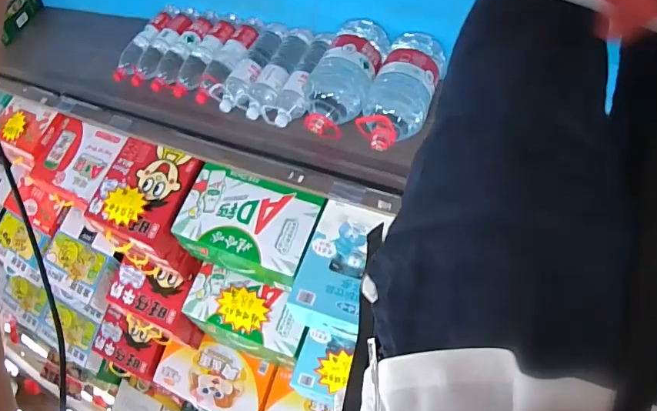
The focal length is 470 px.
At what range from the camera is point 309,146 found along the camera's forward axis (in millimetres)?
1186

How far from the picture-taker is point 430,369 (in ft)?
0.98

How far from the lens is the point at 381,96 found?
114.6cm

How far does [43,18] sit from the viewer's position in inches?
67.93

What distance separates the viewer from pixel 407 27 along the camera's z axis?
3.996ft

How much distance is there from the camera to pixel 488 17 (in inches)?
16.97

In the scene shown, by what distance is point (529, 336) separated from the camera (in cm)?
27.9

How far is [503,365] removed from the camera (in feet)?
0.87
